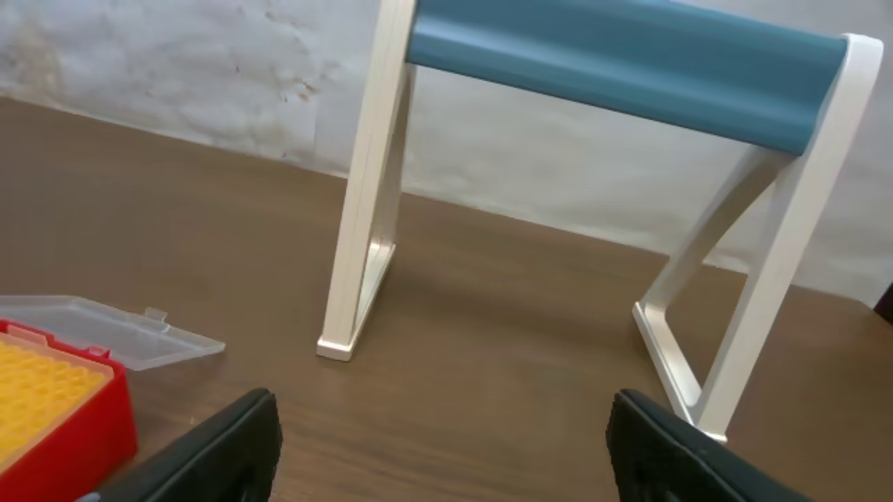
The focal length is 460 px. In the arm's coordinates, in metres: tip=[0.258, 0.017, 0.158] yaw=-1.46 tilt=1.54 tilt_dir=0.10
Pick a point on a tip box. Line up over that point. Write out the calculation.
Tip box: pixel (56, 398)
Where the gripper would land: below the image
Offset right in the image ≈ -0.158 m
Offset up in the image ≈ 0.077 m
Image right, in the arm's axes = (cos(yaw), sin(yaw)) = (cos(-1.46), sin(-1.46)) = (0.111, -0.994)
Image up, in the arm's axes = (-sin(yaw), cos(yaw)) = (0.994, 0.111)
Move = offset right · image right + offset up · image up = -0.158 · (0.111, -0.994) + 0.077 · (0.994, 0.111) = (0.059, 0.166) m
Target = tip + move = (0.258, 0.017) + (0.059, 0.166) = (0.317, 0.183) m
Length of the move = √(0.059² + 0.166²) = 0.176 m
Already lined up (within 0.02 m)? 0.176 ≥ 0.02, so no
